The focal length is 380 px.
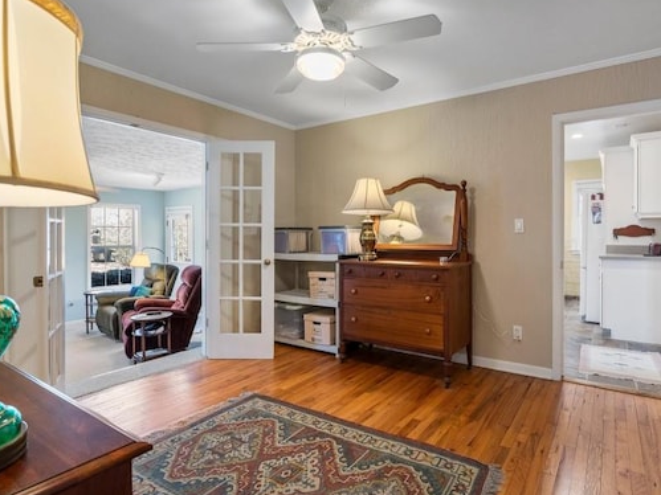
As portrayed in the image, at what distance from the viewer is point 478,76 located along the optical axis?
3.00m

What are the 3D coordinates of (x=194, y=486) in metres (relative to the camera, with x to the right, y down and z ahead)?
(-0.61, 1.07, 1.77)

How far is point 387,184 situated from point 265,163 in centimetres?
121

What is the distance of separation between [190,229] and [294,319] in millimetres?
4815

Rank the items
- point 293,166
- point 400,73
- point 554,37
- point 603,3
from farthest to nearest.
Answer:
point 293,166
point 400,73
point 554,37
point 603,3

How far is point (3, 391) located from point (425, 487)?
63.6 inches

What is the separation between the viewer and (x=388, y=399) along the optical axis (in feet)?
8.78

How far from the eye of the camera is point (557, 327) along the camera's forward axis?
293 cm

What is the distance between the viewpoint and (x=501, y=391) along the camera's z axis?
2.77m

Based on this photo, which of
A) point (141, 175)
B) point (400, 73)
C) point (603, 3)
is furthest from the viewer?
point (141, 175)

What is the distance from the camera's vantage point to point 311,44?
2048mm

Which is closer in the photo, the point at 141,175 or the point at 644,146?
the point at 644,146

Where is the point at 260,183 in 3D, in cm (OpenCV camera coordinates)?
(-66, -62, 368)

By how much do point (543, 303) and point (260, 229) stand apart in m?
2.53

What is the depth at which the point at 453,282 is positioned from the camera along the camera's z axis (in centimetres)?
294

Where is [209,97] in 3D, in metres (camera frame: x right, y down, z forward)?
(-1.11, -1.39, 3.57)

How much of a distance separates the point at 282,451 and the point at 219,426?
0.49 metres

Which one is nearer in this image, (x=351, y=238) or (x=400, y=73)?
(x=400, y=73)

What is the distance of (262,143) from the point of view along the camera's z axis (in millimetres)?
3581

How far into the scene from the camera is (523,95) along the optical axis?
3.04 m

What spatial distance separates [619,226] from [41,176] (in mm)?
5761

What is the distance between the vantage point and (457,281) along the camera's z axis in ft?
9.94

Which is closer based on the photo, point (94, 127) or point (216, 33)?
point (216, 33)
